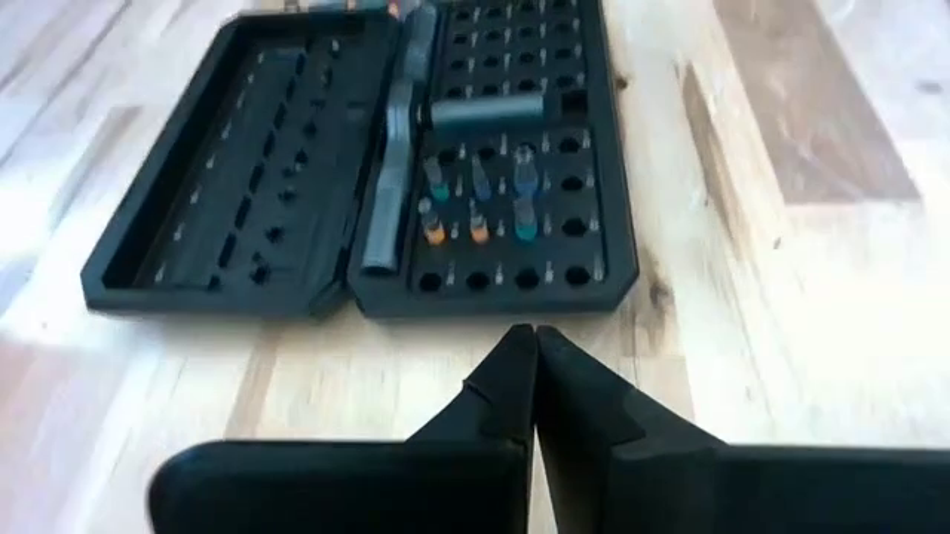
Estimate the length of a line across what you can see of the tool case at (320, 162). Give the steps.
Real span ≈ 18.6 cm
Edge pixels: (141, 168), (620, 153)
Span in the image = √((620 - 141)² + (168 - 153)²) = 479 px
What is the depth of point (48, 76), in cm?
27.5
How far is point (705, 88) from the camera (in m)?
0.209
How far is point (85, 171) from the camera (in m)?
0.227
